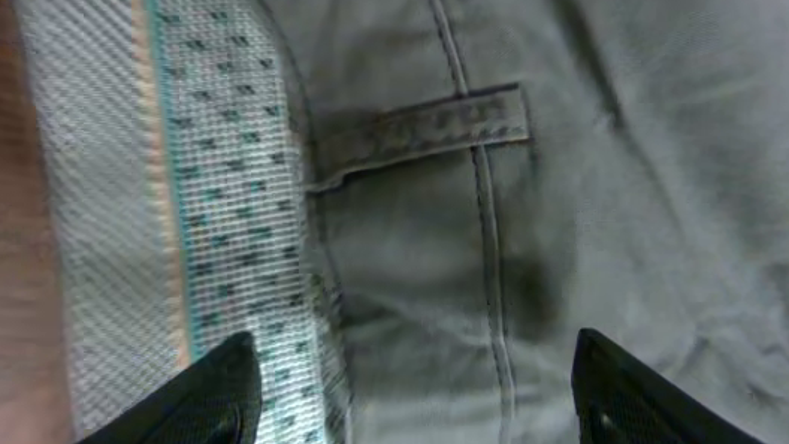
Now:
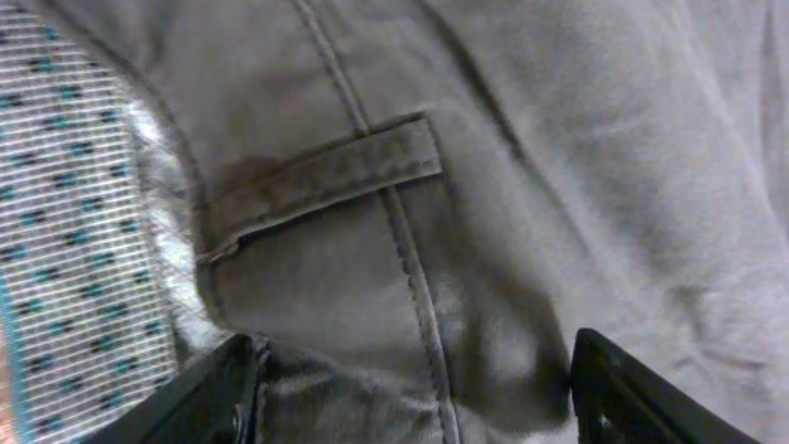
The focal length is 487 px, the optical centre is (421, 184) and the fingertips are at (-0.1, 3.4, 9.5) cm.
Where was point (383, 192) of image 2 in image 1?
[474, 149]
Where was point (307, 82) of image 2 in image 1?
[419, 42]
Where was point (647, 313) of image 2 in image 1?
[739, 292]
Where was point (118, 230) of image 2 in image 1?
[271, 162]
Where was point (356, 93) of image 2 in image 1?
[461, 57]
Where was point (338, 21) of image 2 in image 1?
out of view
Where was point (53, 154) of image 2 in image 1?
[224, 93]
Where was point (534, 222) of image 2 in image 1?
[626, 192]
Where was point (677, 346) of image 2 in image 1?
[767, 330]
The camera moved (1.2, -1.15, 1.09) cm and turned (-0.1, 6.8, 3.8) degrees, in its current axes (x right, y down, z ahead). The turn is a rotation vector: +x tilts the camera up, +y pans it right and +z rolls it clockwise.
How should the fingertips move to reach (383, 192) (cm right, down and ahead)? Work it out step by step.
Match in image 1: (474, 149)
Lens distortion: small
Corrected for the turn = (474, 149) rotated by (0.1, -6.8, -3.8) degrees = (414, 147)
Parallax in y = 147 − 192 = -45 px
Pixels from centre = 147 − 184 = -37 px
Depth = (focal length × move down − pixels from centre × move ahead) ÷ parallax = (487 × (-1.15) − (-37) × 1.09) ÷ (-45) = (-560.05 − (-40.33)) ÷ (-45) = -519.72 ÷ (-45) = 11.5 cm
Right of the camera = (x − centre x) × depth ÷ focal length = (383 − 421) × 11.5 ÷ 487 = -0.9 cm
Down from the camera = (y − centre y) × depth ÷ focal length = (192 − 184) × 11.5 ÷ 487 = 0.2 cm
Offset = (right, down, depth) − fingertips = (-0.9, 0.2, 11.5) − (-0.1, 3.4, 9.5) = (-0.8, -3.2, 2.0) cm
Would the fingertips close on that exact spot? no
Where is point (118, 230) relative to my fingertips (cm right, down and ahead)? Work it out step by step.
Match in image 1: (271, 162)
Lens distortion: small
Corrected for the turn = (271, 162) rotated by (0.1, -6.8, -3.8) degrees = (204, 173)
Parallax in x = 204 − 118 = 86 px
Pixels from centre = 204 − 421 = -217 px
Depth = (focal length × move right − pixels from centre × move ahead) ÷ parallax = (487 × 1.2 − (-217) × 1.09) ÷ 86 = (584.4 − (-236.53)) ÷ 86 = 820.93 ÷ 86 = 9.5 cm
Right of the camera = (x − centre x) × depth ÷ focal length = (118 − 421) × 9.5 ÷ 487 = -5.9 cm
Down from the camera = (y − centre y) × depth ÷ focal length = (230 − 184) × 9.5 ÷ 487 = 0.9 cm
Offset = (right, down, depth) − fingertips = (-5.9, 0.9, 9.5) − (-0.1, 3.4, 9.5) = (-5.8, -2.5, 0.0) cm
Would the fingertips close on that exact spot? no
